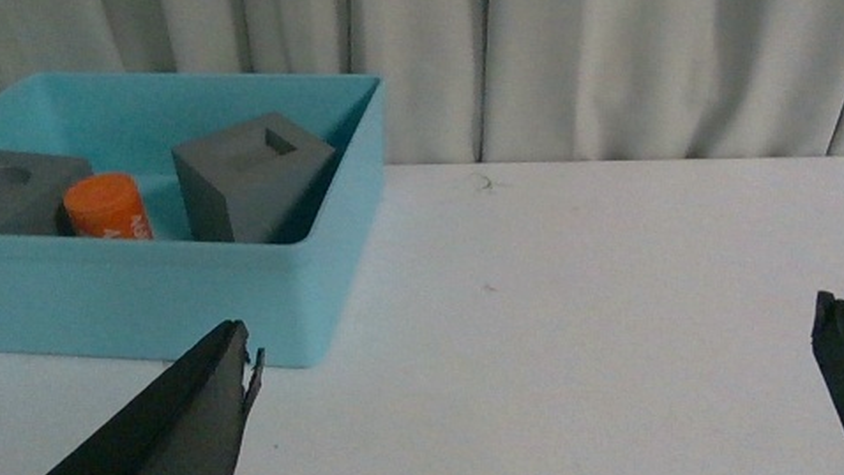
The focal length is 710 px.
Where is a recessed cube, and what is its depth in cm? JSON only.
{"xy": [251, 177], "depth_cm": 48.4}
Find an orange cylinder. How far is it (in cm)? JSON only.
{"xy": [101, 203], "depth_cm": 46.0}
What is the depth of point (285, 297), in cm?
40.2
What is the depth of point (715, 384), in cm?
43.3
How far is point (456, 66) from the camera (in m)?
0.610
